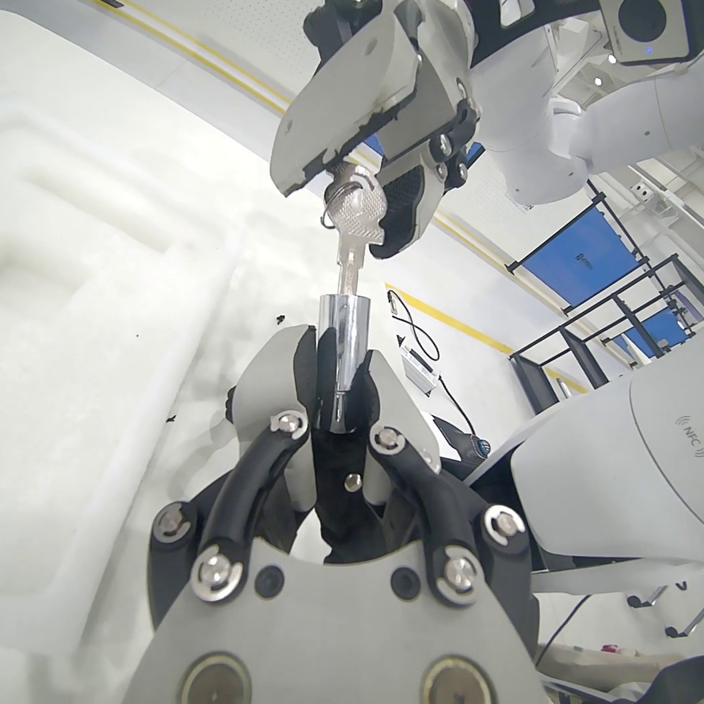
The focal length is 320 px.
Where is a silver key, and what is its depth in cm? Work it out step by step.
Location: (357, 204)
Endpoints: (355, 165), (355, 293)
Size in the image = 293 − 165 = 128 px
Physical size ≈ 4.5 cm
Distance = focal length × physical size / size in the image = 320 × 4.5 / 128 = 11.2 cm
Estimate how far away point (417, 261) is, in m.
2.456
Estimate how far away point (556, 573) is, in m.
0.411
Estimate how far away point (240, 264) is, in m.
0.339
